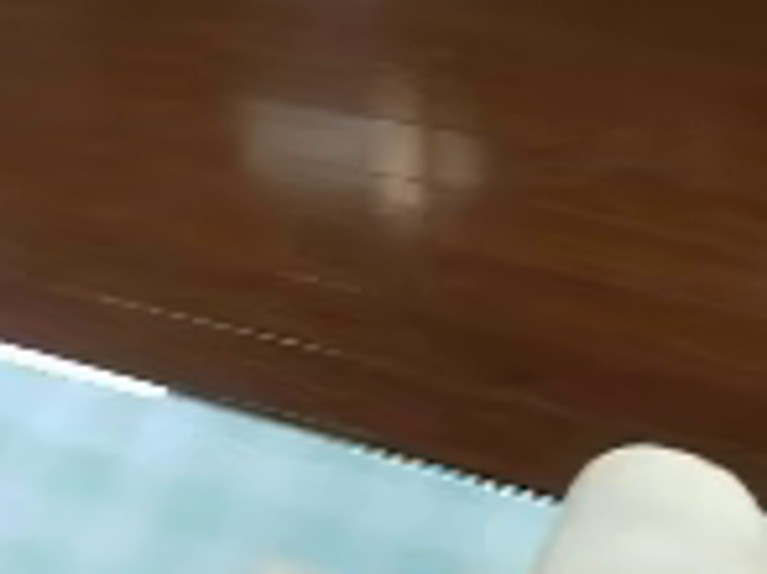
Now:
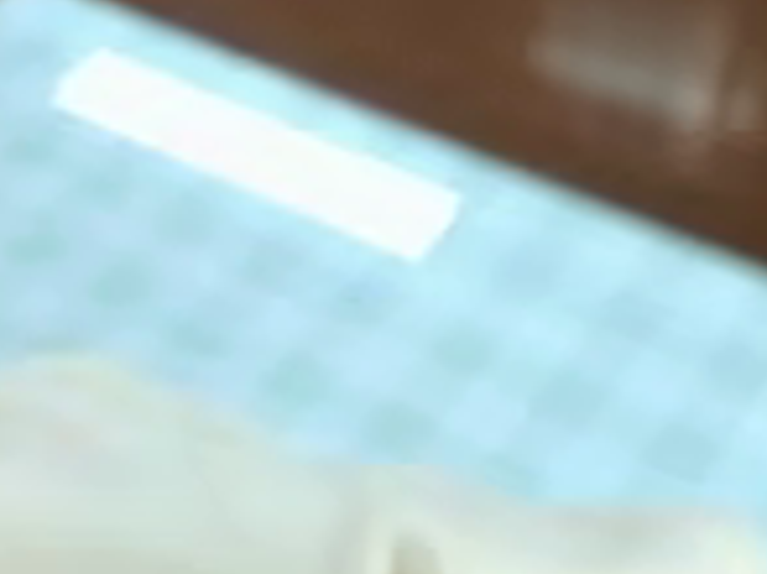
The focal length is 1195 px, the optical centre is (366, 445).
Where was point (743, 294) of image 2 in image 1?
[440, 503]
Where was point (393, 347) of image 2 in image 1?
out of view
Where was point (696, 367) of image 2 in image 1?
out of view
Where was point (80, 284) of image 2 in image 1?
out of view
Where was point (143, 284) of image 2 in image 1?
out of view
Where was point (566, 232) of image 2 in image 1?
[251, 464]
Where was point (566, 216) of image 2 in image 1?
[249, 447]
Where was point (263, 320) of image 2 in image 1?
out of view
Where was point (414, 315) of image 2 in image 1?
out of view
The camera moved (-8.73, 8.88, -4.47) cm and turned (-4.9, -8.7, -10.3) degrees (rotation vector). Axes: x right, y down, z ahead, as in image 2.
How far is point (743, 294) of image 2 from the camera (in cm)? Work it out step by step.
In image 1: (440, 503)
Lens distortion: small
Without the rotation = (440, 503) rotated by (4.9, 8.7, 10.3) degrees = (622, 430)
Parallax in y = 430 − 294 = 136 px
Pixels from centre = 430 − 445 = -15 px
Depth = (focal length × move down − pixels from centre × move ahead) ÷ parallax = (1195 × 8.88 − (-15) × (-4.47)) ÷ 136 = (10611.6 − 67.05) ÷ 136 = 10544.55 ÷ 136 = 77.5 cm
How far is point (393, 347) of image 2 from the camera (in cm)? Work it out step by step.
In image 1: out of view, so can't triangulate
Depth ≈ 77.3 cm
